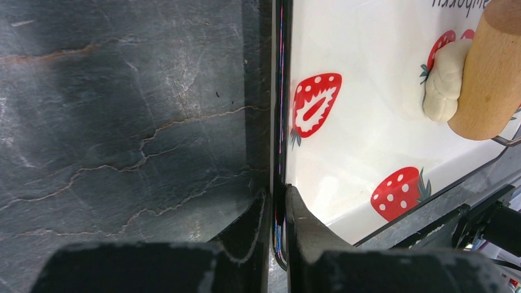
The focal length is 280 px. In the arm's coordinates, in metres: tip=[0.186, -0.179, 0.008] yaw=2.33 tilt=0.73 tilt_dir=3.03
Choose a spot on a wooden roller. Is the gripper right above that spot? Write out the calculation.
Wooden roller: at (510, 52)
Spot straight below the gripper: (277, 193)
Gap right in the picture: about 0.123 m
Gap up in the picture: about 0.067 m
Picture right, in the arm's axes = (cos(yaw), sin(yaw)) = (cos(2.33), sin(2.33)) = (-0.688, 0.725)
Picture up, in the arm's axes = (-sin(yaw), cos(yaw)) = (-0.725, -0.688)
Move = gap right * picture right + gap up * picture up = 0.123 * (-0.688, 0.725) + 0.067 * (-0.725, -0.688) = (-0.133, 0.043) m
Target = tip + move = (0.186, -0.179) + (-0.133, 0.043) = (0.053, -0.136) m
Distance to move = sqrt((-0.133)^2 + 0.043^2) = 0.140 m
Lined up (within 0.02 m)? 0.140 >= 0.02, so no
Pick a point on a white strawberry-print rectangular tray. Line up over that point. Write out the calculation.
White strawberry-print rectangular tray: at (374, 157)
Spot straight below the gripper: (277, 193)
Gap right in the picture: about 0.084 m
Gap up in the picture: about -0.003 m
Picture right, in the arm's axes = (cos(yaw), sin(yaw)) = (cos(2.33), sin(2.33)) = (-0.688, 0.725)
Picture up, in the arm's axes = (-sin(yaw), cos(yaw)) = (-0.725, -0.688)
Move = gap right * picture right + gap up * picture up = 0.084 * (-0.688, 0.725) + (-0.003) * (-0.725, -0.688) = (-0.056, 0.063) m
Target = tip + move = (0.186, -0.179) + (-0.056, 0.063) = (0.130, -0.116) m
Distance to move = sqrt((-0.056)^2 + 0.063^2) = 0.084 m
Already lined up (within 0.02 m)? 0.084 >= 0.02, so no
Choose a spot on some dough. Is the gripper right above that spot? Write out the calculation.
Dough: at (443, 84)
Spot straight below the gripper: (277, 193)
Gap right in the picture: about 0.130 m
Gap up in the picture: about 0.044 m
Picture right, in the arm's axes = (cos(yaw), sin(yaw)) = (cos(2.33), sin(2.33)) = (-0.688, 0.725)
Picture up, in the arm's axes = (-sin(yaw), cos(yaw)) = (-0.725, -0.688)
Move = gap right * picture right + gap up * picture up = 0.130 * (-0.688, 0.725) + 0.044 * (-0.725, -0.688) = (-0.121, 0.064) m
Target = tip + move = (0.186, -0.179) + (-0.121, 0.064) = (0.065, -0.115) m
Distance to move = sqrt((-0.121)^2 + 0.064^2) = 0.137 m
Lined up (within 0.02 m)? 0.137 >= 0.02, so no
